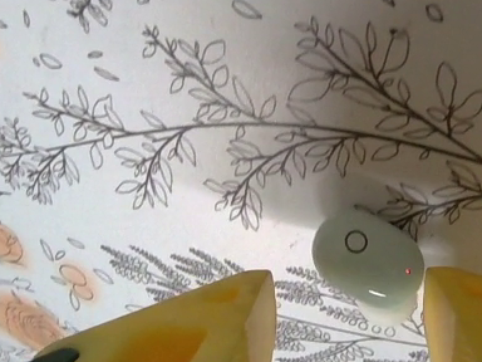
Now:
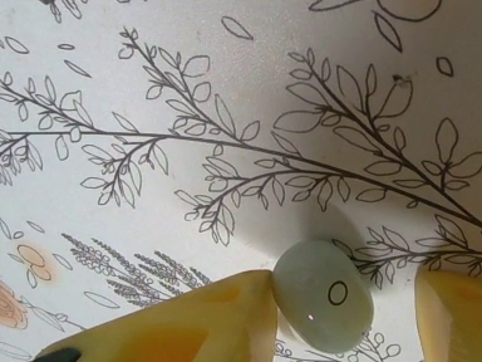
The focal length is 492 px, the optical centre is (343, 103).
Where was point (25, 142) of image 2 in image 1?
[62, 156]
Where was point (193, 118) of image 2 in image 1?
[215, 104]
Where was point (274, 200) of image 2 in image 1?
[296, 174]
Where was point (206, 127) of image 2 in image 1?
[227, 111]
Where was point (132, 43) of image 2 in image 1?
[154, 40]
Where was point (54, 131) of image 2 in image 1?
[88, 140]
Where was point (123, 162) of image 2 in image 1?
[154, 160]
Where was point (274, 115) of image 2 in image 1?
[287, 87]
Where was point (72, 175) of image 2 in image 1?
[107, 182]
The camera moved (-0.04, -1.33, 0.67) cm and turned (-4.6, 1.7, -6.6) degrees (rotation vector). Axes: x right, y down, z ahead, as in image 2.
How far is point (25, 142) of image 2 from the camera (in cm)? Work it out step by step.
Same point in image 1: (62, 156)
Lens distortion: small
Without the rotation = (62, 156) rotated by (4.6, -1.7, 6.6) degrees = (41, 83)
Disparity in y = 83 − 142 = -59 px
Pixels from centre = 83 − 103 = -20 px
Depth = (focal length × move down − pixels from centre × move ahead) ÷ disparity = (492 × (-1.33) − (-20) × 0.67) ÷ (-59) = (-654.36 − (-13.4)) ÷ (-59) = -640.96 ÷ (-59) = 10.9 cm
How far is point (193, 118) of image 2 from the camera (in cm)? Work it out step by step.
Same point in image 1: (215, 104)
Lens distortion: small
Without the rotation = (215, 104) rotated by (4.6, -1.7, 6.6) degrees = (202, 49)
Disparity in y = 49 − 118 = -69 px
Pixels from centre = 49 − 103 = -54 px
Depth = (focal length × move down − pixels from centre × move ahead) ÷ disparity = (492 × (-1.33) − (-54) × 0.67) ÷ (-69) = (-654.36 − (-36.18)) ÷ (-69) = -618.18 ÷ (-69) = 9.0 cm
